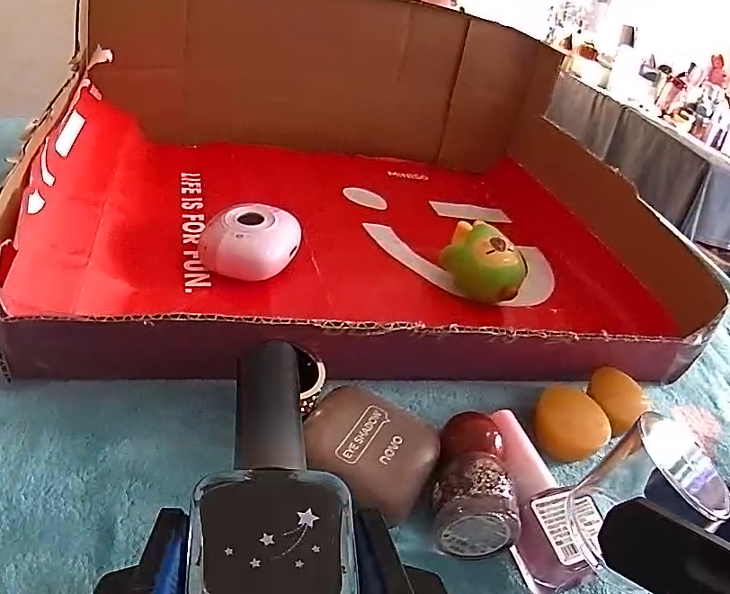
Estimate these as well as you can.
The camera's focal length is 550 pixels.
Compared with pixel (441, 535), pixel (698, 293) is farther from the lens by 0.119 meters.
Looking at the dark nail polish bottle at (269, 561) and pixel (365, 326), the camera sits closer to the dark nail polish bottle at (269, 561).
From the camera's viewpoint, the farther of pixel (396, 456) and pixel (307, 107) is pixel (307, 107).
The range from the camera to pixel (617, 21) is 1.575 meters.
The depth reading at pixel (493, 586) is 0.172 meters.
